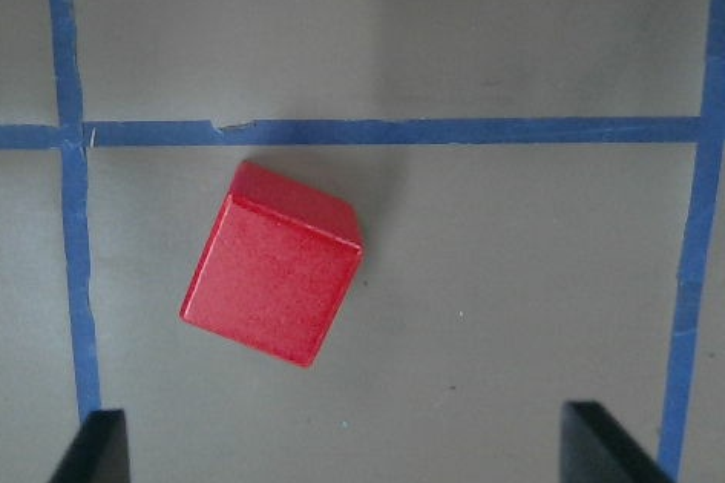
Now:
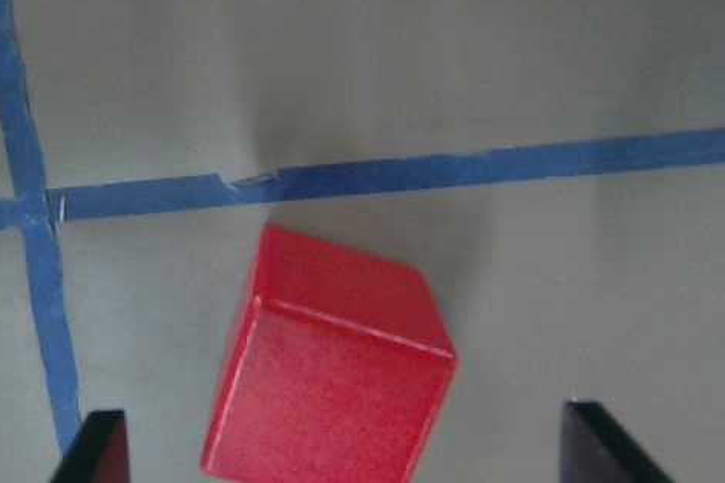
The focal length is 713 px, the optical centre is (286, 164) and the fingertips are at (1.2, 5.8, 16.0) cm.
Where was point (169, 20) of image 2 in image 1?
[184, 6]
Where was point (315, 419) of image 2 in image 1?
[262, 284]
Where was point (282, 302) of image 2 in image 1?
[247, 200]
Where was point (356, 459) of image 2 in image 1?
[289, 315]
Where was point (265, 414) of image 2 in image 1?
[228, 278]
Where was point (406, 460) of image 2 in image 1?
[324, 320]
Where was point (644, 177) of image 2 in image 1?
[519, 148]
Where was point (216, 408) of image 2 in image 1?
[195, 273]
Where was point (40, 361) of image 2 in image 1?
[64, 252]
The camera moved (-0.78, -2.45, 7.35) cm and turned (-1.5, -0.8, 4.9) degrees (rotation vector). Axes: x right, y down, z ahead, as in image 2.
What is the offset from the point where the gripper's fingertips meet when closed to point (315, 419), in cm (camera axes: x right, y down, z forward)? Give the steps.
Match in image 1: (262, 284)
Lens distortion: small
Without the rotation = (262, 284) rotated by (1.5, 0.8, -4.9) degrees = (282, 266)
Parallax in y = 266 - 419 = -153 px
Pixels from centre = 266 - 164 = 102 px
Depth = (focal length × move down - pixels from centre × move ahead) / parallax = (713 × (-2.45) - 102 × 7.35) / (-153) = (-1746.85 - 749.7) / (-153) = -2496.55 / (-153) = 16.3 cm
Right of the camera = (x - centre x) × depth / focal length = (315 - 286) × 16.3 / 713 = 0.7 cm
Down from the camera = (y - centre y) × depth / focal length = (419 - 164) × 16.3 / 713 = 5.8 cm
Offset = (right, down, depth) - fingertips = (0.7, 5.8, 16.3) - (1.2, 5.8, 16.0) = (-0.5, 0.0, 0.3) cm
Would the fingertips close on that exact spot? yes
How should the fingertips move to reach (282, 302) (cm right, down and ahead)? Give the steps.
Match in image 1: (247, 200)
Lens distortion: small
Without the rotation = (247, 200) rotated by (1.5, 0.8, -4.9) degrees = (259, 184)
Parallax in y = 184 - 302 = -118 px
Pixels from centre = 184 - 164 = 20 px
Depth = (focal length × move down - pixels from centre × move ahead) / parallax = (713 × (-2.45) - 20 × 7.35) / (-118) = (-1746.85 - 147) / (-118) = -1893.85 / (-118) = 16.0 cm
Right of the camera = (x - centre x) × depth / focal length = (282 - 286) × 16.0 / 713 = -0.1 cm
Down from the camera = (y - centre y) × depth / focal length = (302 - 164) × 16.0 / 713 = 3.1 cm
Offset = (right, down, depth) - fingertips = (-0.1, 3.1, 16.0) - (1.2, 5.8, 16.0) = (-1.3, -2.7, 0.0) cm
Would the fingertips close on that exact spot? no
